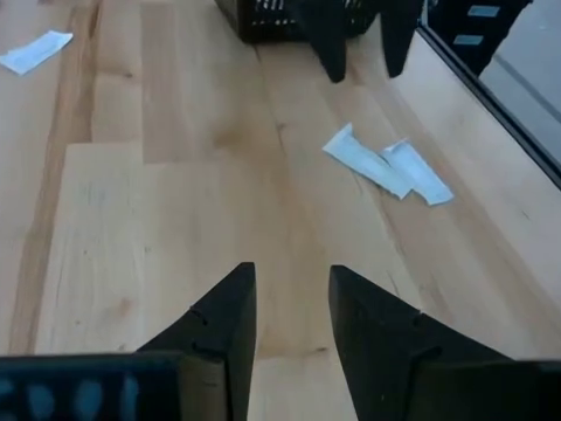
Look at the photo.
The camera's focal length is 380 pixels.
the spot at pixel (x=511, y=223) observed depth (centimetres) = 23.7
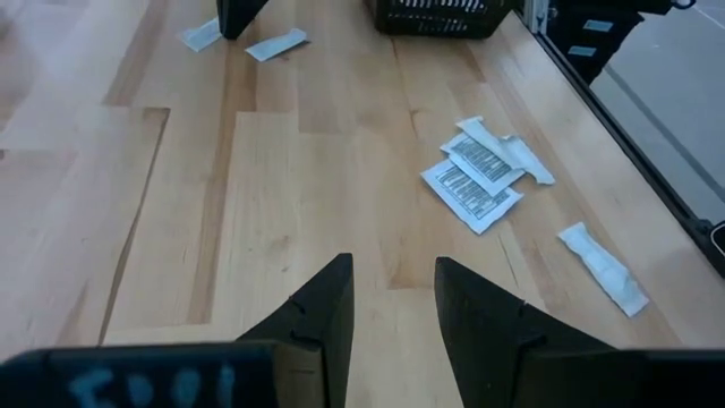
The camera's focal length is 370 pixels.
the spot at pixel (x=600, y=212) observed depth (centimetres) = 26.0
